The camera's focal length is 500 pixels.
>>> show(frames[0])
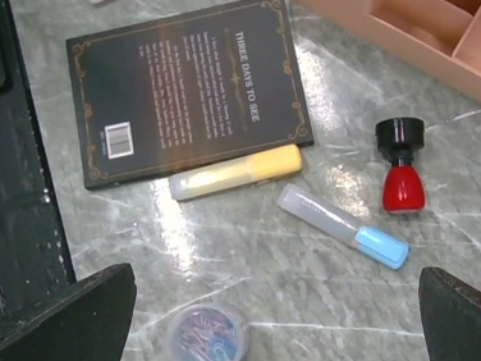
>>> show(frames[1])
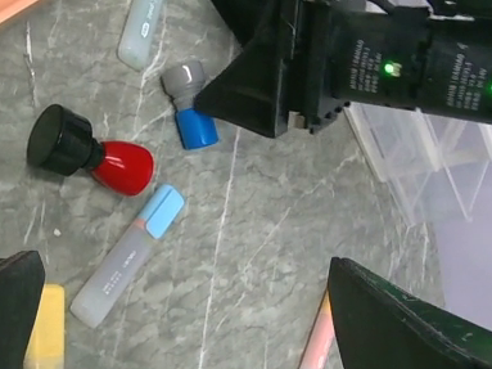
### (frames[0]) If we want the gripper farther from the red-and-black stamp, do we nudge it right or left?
left

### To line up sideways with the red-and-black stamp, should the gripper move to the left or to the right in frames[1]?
left

